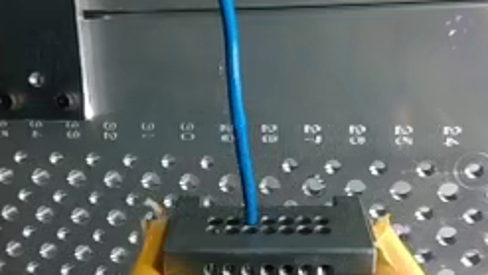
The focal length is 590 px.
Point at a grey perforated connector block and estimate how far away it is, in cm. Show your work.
Position in the image: (293, 258)
Endpoints: (164, 250), (374, 250)
Size in the image = 374 - 164 = 210 px
True size ≈ 4.3 cm
Distance from the camera = focal length * true size / size in the image = 590 * 4.3 / 210 = 12.1 cm
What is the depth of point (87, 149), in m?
0.297
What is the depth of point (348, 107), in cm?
26.3
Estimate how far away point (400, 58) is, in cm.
25.4
